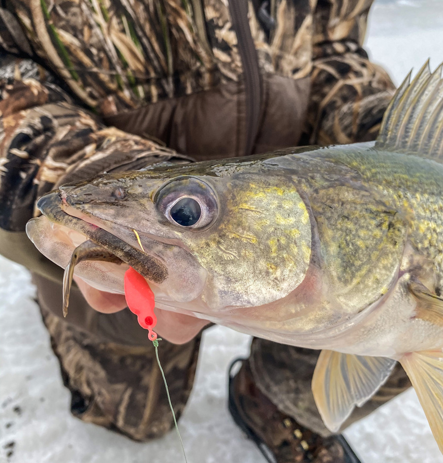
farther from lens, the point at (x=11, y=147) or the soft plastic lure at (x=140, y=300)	The point at (x=11, y=147).
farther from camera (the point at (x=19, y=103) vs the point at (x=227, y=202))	The point at (x=19, y=103).
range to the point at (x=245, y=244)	24.0 centimeters.
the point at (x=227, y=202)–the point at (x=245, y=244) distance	1.9 centimeters.
